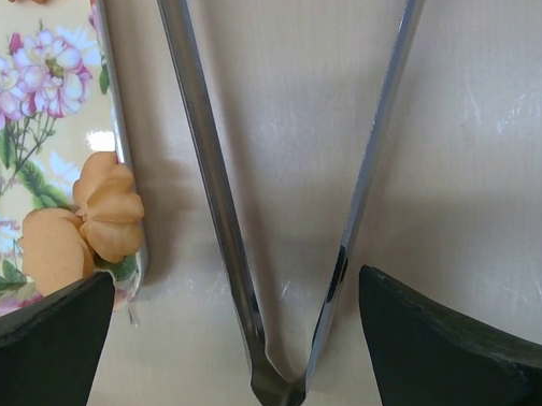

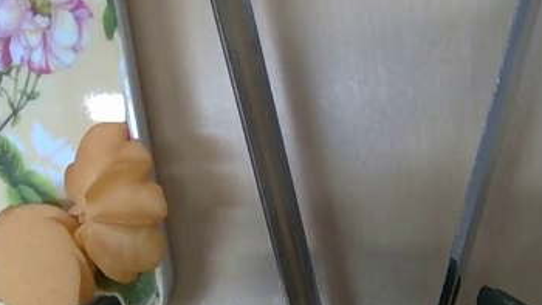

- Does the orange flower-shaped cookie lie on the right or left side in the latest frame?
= left
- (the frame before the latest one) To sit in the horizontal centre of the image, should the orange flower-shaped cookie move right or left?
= right
